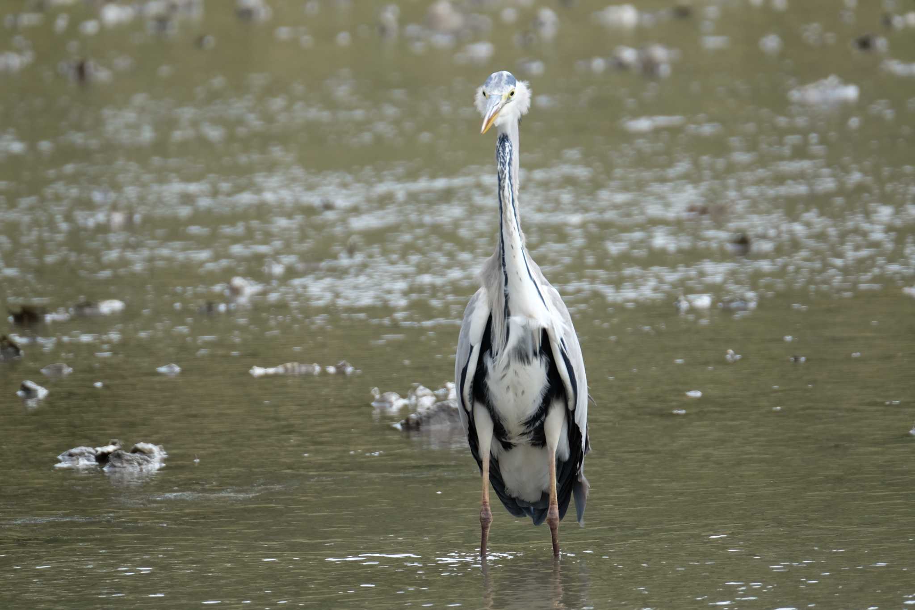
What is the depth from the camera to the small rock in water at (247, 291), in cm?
2431.2
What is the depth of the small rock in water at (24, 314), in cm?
2293.7
